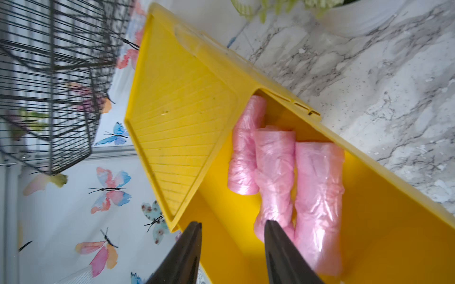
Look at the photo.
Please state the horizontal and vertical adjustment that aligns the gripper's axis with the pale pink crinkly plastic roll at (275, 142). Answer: It's 0.040 m to the right and 0.024 m up in the gripper's frame.
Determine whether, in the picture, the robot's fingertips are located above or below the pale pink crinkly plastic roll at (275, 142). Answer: In the picture, the robot's fingertips are below the pale pink crinkly plastic roll at (275, 142).
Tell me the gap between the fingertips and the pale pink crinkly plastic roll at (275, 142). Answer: It's 0.078 m.
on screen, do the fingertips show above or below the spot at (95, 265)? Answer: In the photo, the fingertips are above the spot at (95, 265).
